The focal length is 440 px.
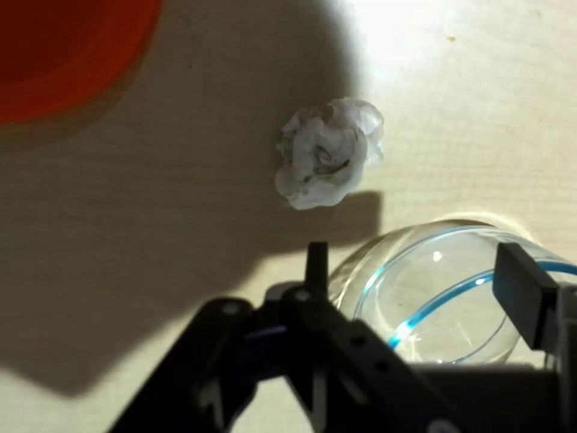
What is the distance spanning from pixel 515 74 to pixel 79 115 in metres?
0.223

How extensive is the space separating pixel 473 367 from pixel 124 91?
193mm

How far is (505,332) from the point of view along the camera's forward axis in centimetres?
29.9

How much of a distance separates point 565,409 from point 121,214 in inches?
8.59

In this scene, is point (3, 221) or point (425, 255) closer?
point (3, 221)

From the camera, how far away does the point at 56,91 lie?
0.207 meters

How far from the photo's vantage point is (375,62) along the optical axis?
0.725 ft

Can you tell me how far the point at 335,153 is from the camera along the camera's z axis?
0.723ft

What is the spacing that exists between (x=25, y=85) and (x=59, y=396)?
184 millimetres

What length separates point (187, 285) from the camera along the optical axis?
26.1 centimetres

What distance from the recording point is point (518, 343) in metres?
0.308

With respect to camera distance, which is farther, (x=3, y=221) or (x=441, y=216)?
(x=441, y=216)

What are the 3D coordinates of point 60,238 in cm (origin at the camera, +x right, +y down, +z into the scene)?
(-11.8, 1.1, 24.2)

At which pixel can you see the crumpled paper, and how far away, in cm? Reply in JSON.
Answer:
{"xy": [330, 154], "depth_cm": 22.2}

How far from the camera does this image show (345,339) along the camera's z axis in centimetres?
9.4

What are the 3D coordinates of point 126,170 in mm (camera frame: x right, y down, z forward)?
(-81, -23, 231)

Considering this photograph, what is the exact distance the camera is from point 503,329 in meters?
0.298

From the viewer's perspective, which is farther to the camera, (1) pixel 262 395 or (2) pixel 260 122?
(1) pixel 262 395
